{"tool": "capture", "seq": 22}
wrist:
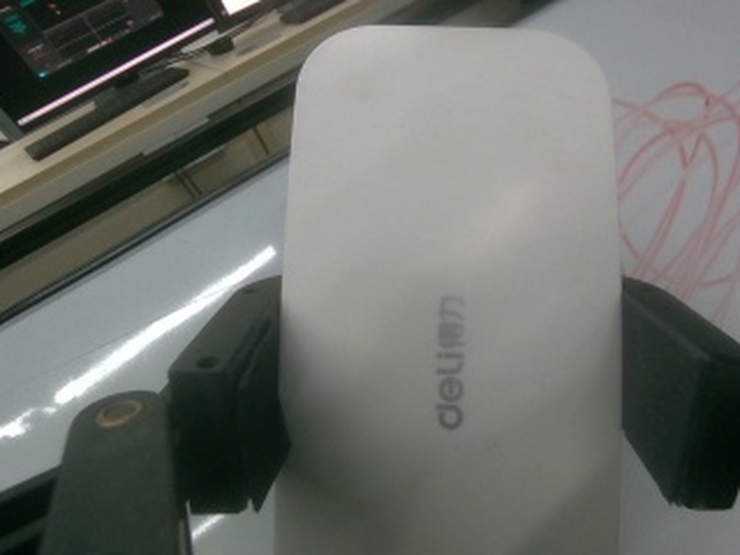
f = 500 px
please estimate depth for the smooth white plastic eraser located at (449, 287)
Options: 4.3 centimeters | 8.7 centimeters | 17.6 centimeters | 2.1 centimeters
8.7 centimeters
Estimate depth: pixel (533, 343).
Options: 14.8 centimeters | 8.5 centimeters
8.5 centimeters
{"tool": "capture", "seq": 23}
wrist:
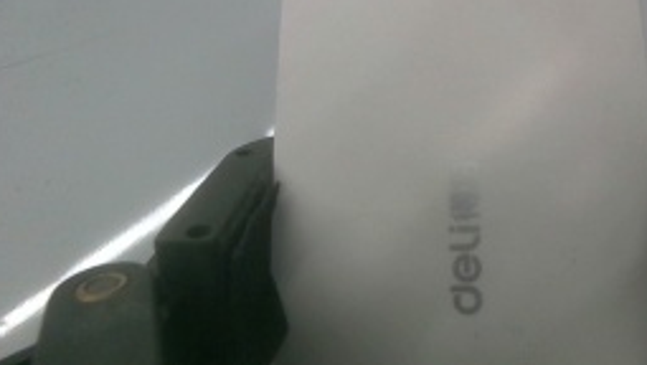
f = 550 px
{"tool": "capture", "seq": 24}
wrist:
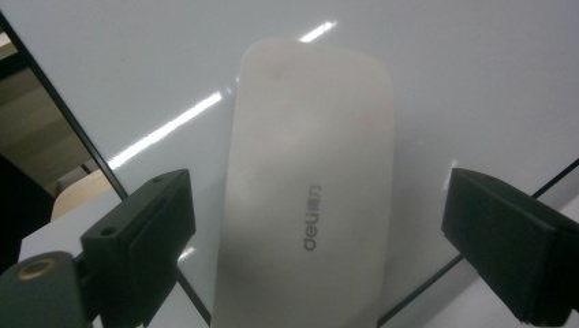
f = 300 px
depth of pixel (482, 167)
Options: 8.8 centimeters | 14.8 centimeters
14.8 centimeters
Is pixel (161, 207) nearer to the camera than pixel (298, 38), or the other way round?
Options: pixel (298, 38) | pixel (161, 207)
pixel (161, 207)
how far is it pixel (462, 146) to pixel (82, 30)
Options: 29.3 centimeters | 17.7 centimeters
17.7 centimeters
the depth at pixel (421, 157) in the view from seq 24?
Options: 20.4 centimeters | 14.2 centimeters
14.2 centimeters
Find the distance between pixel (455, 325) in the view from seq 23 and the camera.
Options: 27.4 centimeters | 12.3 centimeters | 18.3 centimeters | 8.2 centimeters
8.2 centimeters
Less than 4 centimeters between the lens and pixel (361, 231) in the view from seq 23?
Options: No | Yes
No
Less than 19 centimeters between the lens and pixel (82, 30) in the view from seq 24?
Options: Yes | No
Yes
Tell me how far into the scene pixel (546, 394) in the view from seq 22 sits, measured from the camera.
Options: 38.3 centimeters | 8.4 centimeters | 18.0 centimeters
8.4 centimeters
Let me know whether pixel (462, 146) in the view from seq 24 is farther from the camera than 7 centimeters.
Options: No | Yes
Yes
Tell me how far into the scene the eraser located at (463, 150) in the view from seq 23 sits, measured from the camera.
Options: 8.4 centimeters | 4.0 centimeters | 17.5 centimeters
8.4 centimeters
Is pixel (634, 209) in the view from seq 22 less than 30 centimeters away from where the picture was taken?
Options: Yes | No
Yes
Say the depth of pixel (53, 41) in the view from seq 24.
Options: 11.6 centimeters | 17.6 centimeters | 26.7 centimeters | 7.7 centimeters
11.6 centimeters
